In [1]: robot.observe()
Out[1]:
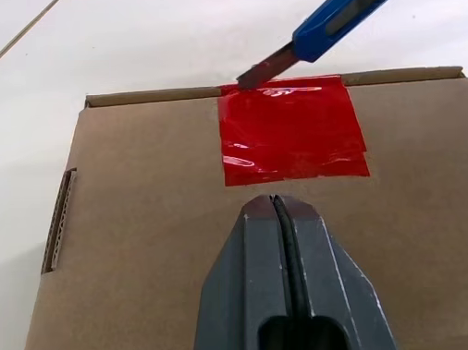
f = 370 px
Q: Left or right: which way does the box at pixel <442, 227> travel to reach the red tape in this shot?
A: left
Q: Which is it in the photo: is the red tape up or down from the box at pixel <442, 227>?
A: up
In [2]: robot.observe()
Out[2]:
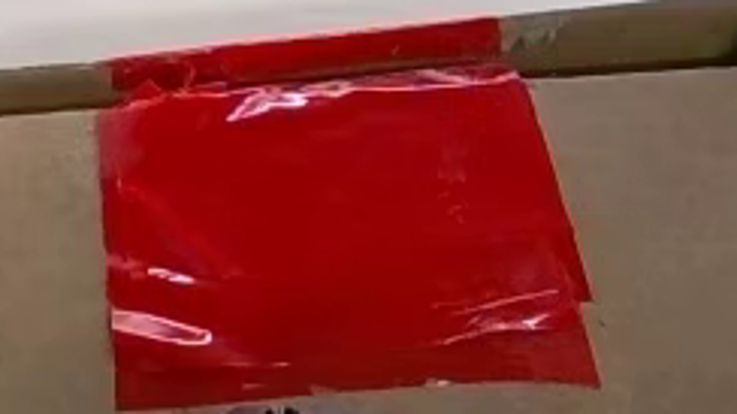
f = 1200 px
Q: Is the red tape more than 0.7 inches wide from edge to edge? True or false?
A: true
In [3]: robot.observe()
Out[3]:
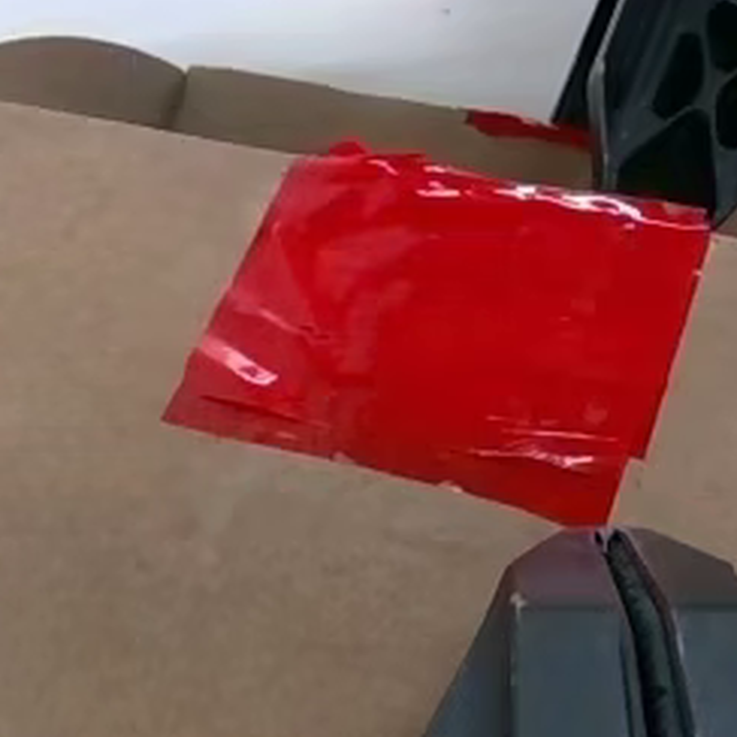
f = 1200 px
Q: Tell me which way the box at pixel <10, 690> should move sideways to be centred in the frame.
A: right
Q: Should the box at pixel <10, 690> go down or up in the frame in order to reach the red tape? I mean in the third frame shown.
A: up
